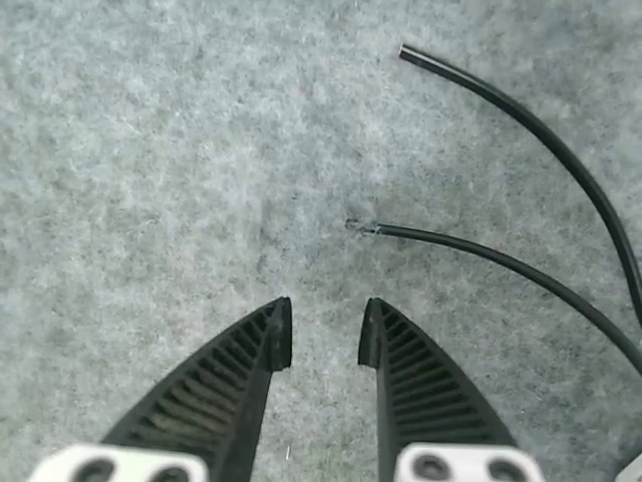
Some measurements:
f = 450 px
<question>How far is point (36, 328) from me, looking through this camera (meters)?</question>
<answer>Around 0.162m.</answer>
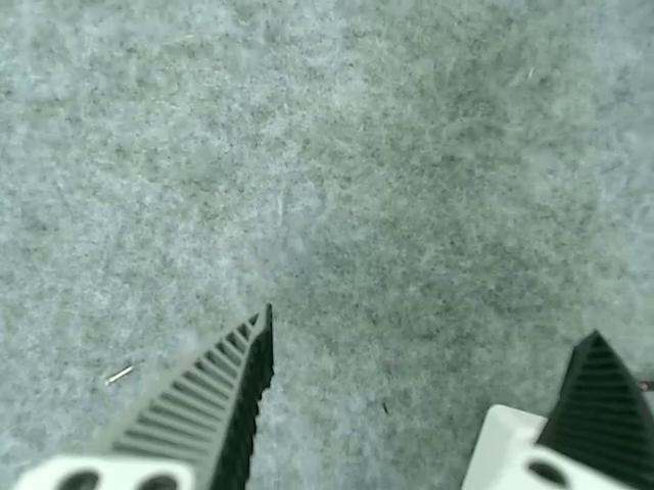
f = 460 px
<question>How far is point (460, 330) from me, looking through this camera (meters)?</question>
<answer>Around 0.140m.</answer>
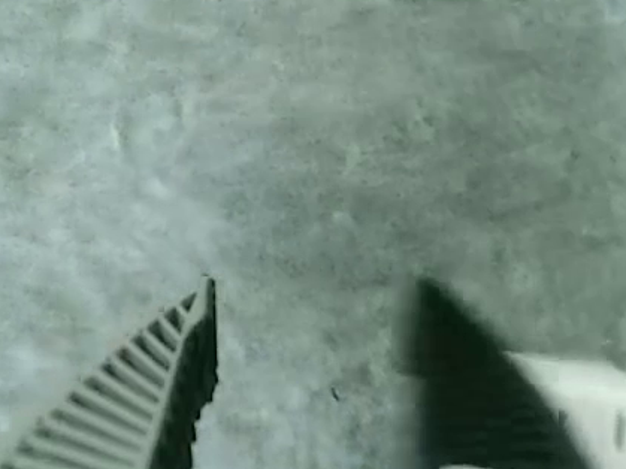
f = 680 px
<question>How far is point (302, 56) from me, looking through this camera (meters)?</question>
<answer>Around 0.130m.</answer>
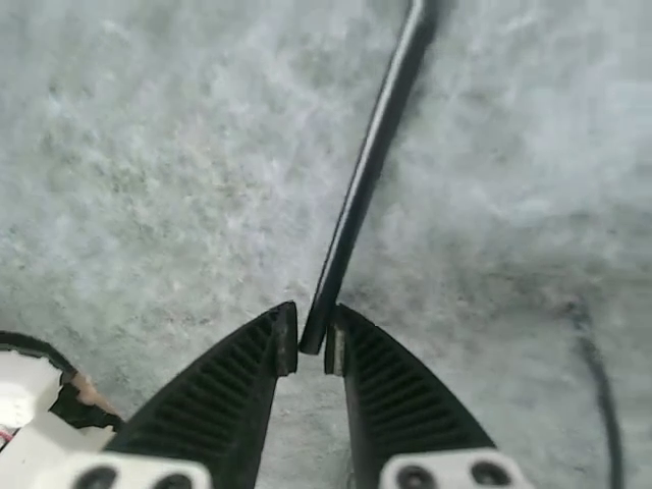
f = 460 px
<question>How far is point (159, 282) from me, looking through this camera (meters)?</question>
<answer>Around 0.145m.</answer>
